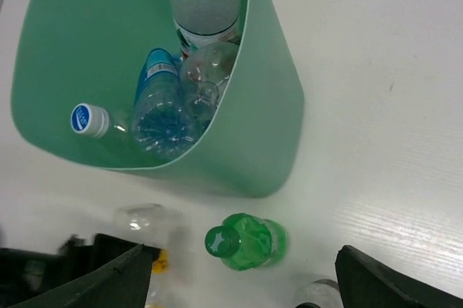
A horizontal line sweeps down the photo from the top edge. Which of the blue-capped bottle seen at <166, 129> or the green cap seen at <223, 237> does it touch first?
a) the blue-capped bottle
b) the green cap
Answer: a
Which way would a fan aimed from the green bottle seen at <248, 242> at the blue-capped bottle seen at <166, 129> push the air, right or left as seen by the camera?
a) left
b) right
Answer: a
